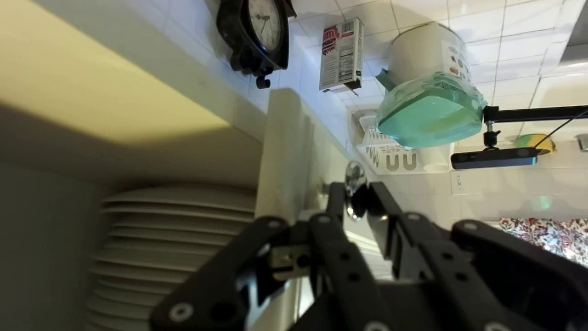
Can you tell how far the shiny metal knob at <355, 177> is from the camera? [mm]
The depth is 174 mm.
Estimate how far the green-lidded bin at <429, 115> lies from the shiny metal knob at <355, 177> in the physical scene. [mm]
Just about 658 mm.
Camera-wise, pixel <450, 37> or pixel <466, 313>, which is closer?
The nearer one is pixel <466, 313>.
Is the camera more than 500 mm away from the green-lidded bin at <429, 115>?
Yep
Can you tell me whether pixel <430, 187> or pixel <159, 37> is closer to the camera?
Pretty sure it's pixel <159, 37>.
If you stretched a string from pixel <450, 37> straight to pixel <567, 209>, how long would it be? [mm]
I get 978 mm.
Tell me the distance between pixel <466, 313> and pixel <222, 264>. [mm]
~65 mm
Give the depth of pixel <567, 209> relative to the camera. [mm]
The depth is 1302 mm.
